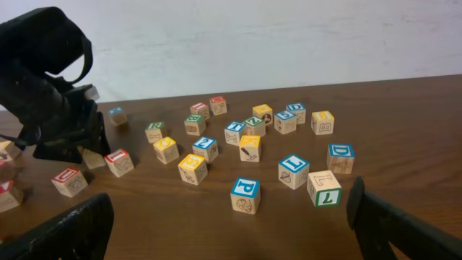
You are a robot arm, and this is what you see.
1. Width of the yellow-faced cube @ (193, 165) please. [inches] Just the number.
1.9
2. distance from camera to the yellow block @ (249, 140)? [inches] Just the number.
14.5
